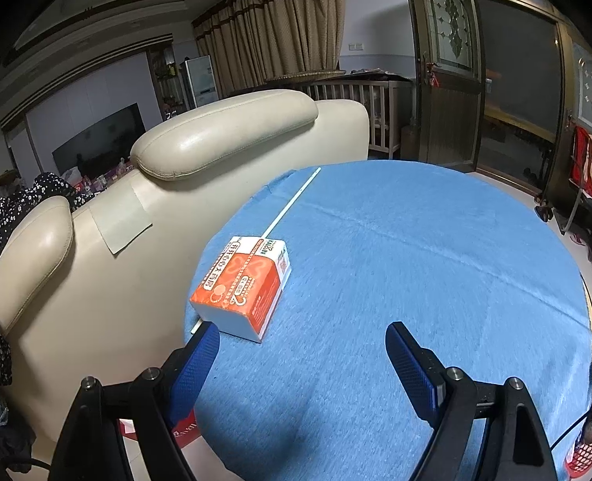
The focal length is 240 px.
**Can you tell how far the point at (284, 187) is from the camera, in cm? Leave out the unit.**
62.3

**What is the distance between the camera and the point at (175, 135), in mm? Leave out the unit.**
415

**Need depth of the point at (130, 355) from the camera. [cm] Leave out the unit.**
46.2

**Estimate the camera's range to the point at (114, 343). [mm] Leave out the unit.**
415

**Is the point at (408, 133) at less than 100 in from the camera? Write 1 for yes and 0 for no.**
1

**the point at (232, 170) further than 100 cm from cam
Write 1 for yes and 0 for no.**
0

